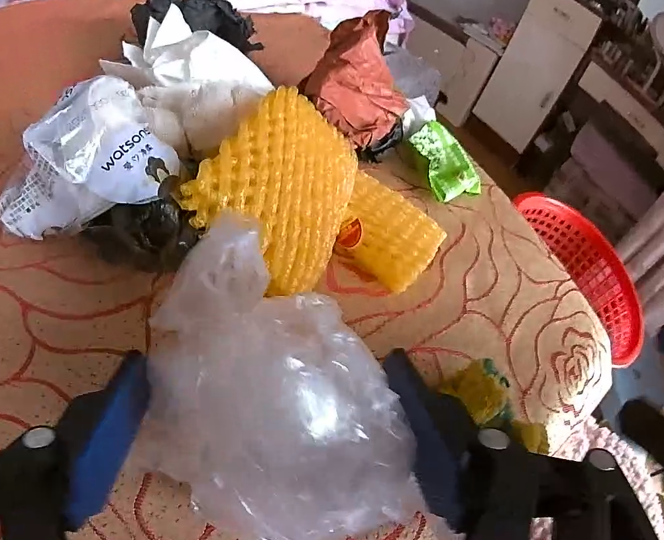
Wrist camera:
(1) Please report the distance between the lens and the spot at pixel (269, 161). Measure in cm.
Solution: That's 14.1 cm.
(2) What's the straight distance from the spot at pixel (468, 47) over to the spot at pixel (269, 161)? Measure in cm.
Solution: 169.5 cm
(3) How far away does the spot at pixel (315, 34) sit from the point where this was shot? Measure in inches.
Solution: The depth is 14.5 in.
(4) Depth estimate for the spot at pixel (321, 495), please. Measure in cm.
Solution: Depth: 8.9 cm.
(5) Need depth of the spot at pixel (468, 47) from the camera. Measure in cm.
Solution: About 145.8 cm.
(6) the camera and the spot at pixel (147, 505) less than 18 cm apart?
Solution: yes
